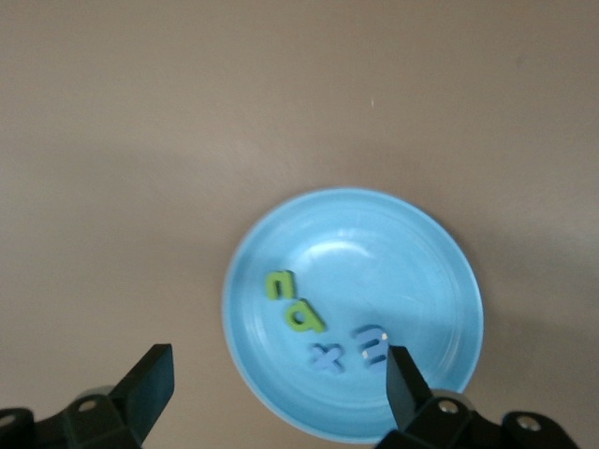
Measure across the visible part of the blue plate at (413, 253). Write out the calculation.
Physical size ≈ 20.0 cm
Edges: (242, 374), (459, 247)
Size in pixels = √((459 - 242)² + (374 - 247)²) = 251 px
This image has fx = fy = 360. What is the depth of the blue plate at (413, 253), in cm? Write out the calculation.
Distance from the camera = focal length · physical size / size in pixels = 360 · 20.0 / 251 = 28.7 cm
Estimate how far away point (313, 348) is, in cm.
30.9
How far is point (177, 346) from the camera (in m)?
0.34
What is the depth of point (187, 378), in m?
0.34
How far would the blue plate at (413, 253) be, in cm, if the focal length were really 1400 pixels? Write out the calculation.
Distance from the camera = focal length · physical size / size in pixels = 1400 · 20.0 / 251 = 111.6 cm
